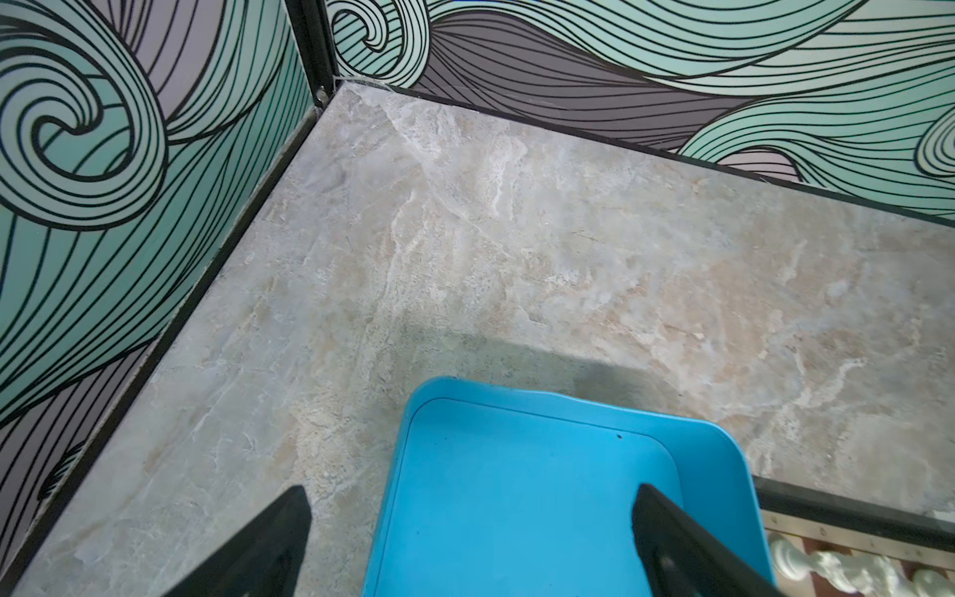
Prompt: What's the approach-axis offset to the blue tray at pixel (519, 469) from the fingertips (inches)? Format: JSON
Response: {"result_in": 3.5}

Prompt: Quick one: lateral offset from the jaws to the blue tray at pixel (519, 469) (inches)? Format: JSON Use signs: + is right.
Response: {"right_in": 1.3}

